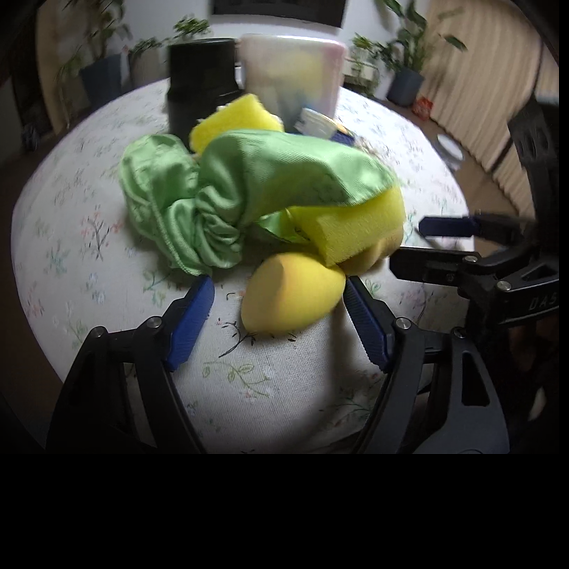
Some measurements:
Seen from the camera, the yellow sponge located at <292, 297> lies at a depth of eighty-four millimetres.
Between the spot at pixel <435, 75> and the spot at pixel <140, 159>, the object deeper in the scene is the spot at pixel <435, 75>.
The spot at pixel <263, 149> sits seventy-four millimetres from the camera.
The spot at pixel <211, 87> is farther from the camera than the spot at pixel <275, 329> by sixty-six millimetres.
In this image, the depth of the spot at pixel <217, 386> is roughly eighty-two millimetres.
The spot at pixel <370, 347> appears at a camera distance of sixty-eight millimetres.
